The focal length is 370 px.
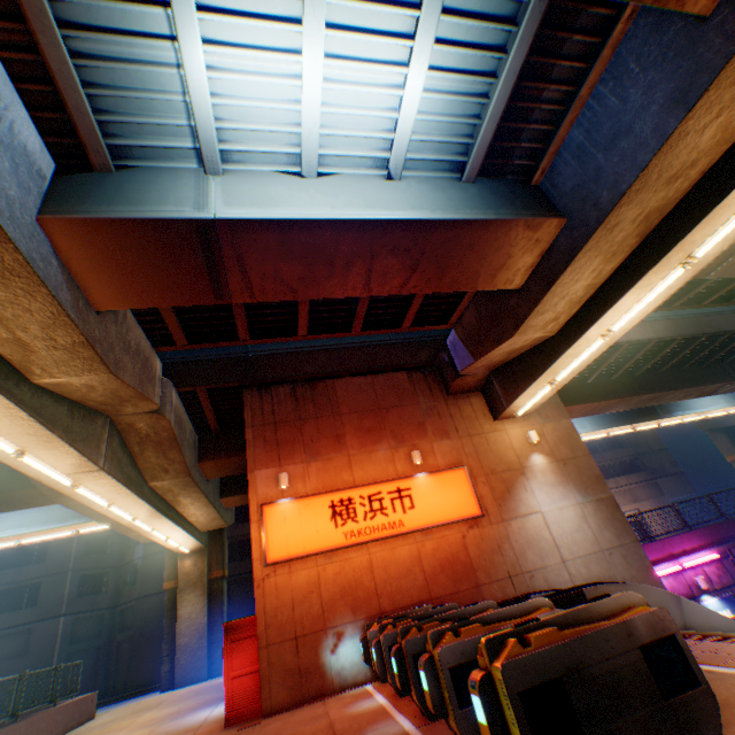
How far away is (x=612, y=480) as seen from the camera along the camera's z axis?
137 feet

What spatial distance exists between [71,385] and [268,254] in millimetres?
5153

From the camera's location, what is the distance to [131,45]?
538 cm

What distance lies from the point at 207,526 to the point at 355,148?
20.2 m

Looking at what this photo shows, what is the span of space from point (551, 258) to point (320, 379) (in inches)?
367

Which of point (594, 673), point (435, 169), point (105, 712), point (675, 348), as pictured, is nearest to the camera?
point (594, 673)

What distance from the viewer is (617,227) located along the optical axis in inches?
291

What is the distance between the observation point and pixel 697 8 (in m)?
5.18

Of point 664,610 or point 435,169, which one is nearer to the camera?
point 664,610

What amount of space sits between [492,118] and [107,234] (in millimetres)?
7230

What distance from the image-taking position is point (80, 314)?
654 centimetres

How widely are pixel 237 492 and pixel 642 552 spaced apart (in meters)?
17.6

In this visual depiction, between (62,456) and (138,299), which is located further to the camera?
(62,456)

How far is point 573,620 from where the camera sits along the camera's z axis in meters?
3.74

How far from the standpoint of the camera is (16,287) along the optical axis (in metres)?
5.52

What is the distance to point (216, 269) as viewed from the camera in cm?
707

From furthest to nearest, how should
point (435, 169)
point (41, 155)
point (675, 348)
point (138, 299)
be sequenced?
point (675, 348) → point (435, 169) → point (138, 299) → point (41, 155)

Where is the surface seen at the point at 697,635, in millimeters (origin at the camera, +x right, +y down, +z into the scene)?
(5542, 4501, 6168)

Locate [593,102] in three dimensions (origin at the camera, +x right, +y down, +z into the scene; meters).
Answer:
(4.34, -5.09, 7.06)

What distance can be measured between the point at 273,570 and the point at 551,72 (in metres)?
13.1

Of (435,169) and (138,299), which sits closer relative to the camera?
(138,299)

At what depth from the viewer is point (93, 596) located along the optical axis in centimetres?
2944

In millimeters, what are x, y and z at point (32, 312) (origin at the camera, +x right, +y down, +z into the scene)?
(-5426, -884, 5957)
